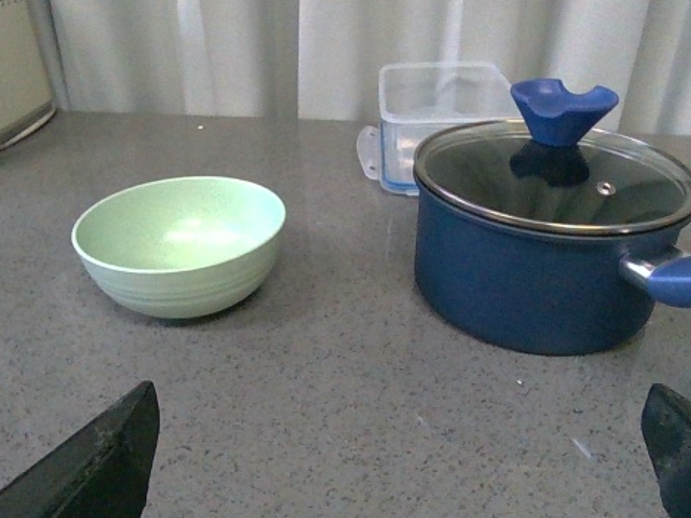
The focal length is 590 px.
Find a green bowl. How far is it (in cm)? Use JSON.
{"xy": [178, 247], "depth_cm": 44.2}
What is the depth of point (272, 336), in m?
0.375
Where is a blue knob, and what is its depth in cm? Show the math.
Position in the image: (558, 117)
Edges: (521, 112), (608, 112)
Apparent size = 608 - 521 = 87 px
True size ≈ 4.8 cm
Depth = focal length × true size / apparent size = 590 × 4.8 / 87 = 32.6 cm
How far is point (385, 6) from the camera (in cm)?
69.8
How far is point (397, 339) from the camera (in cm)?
37.2
